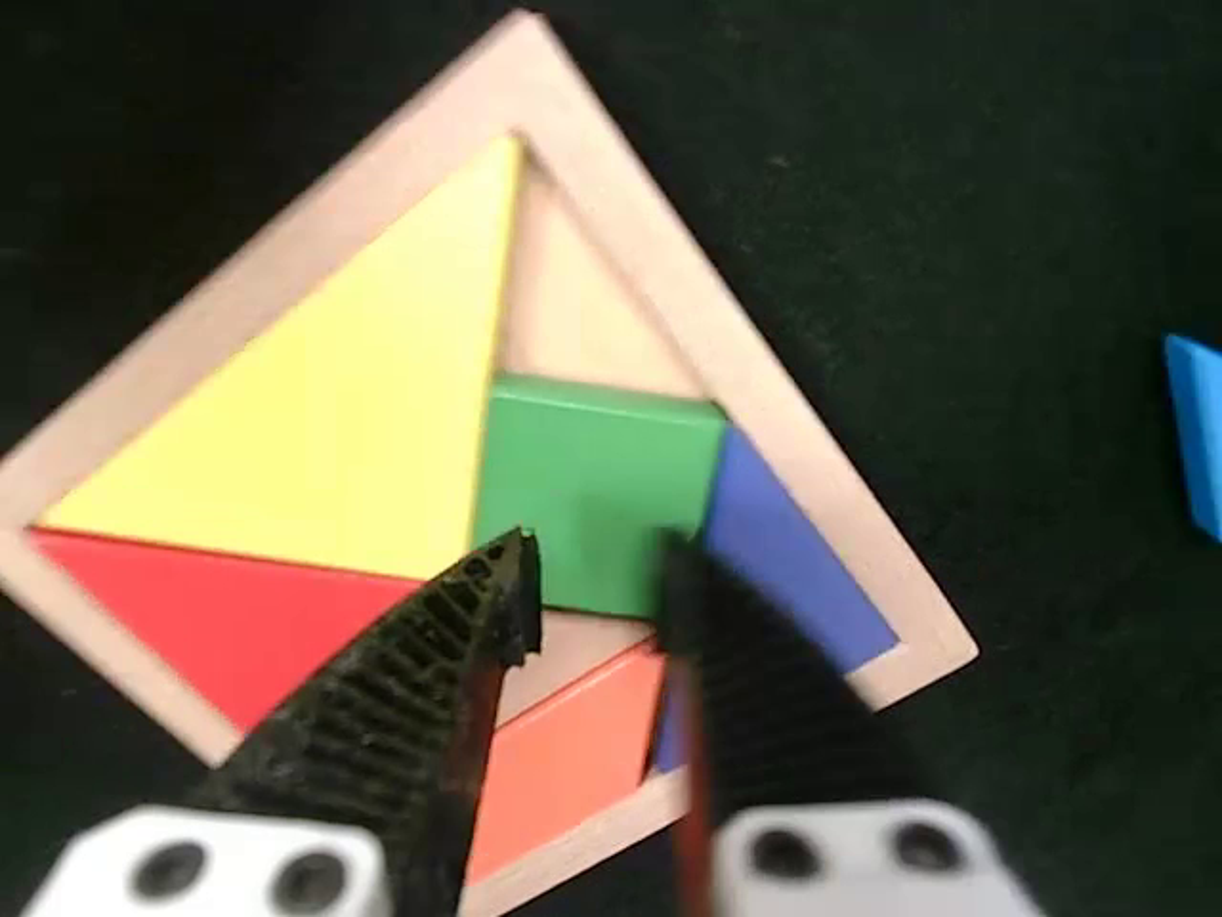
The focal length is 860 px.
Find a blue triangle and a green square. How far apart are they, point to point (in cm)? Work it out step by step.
Blue triangle: pixel (1194, 367), depth: about 12.2 cm
Green square: pixel (592, 467), depth: about 12.8 cm
Gap in the image plane: about 8.7 cm
Depth gap = 12.8 - 12.2 = 0.6 cm
Distance = sqrt(gap in the image plane^2 + depth gap^2) = sqrt(8.7^2 + 0.6^2) = 8.7 cm
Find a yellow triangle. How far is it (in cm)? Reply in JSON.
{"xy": [329, 447], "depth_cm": 12.7}
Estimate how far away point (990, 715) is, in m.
0.153
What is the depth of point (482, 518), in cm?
13.2
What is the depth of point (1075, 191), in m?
0.119
